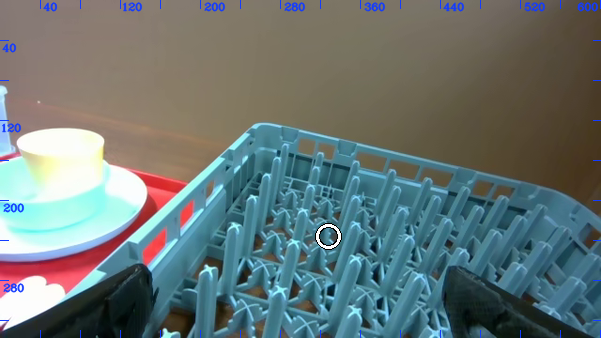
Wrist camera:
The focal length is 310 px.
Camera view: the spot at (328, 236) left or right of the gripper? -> right
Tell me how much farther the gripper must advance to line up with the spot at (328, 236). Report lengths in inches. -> 9.5
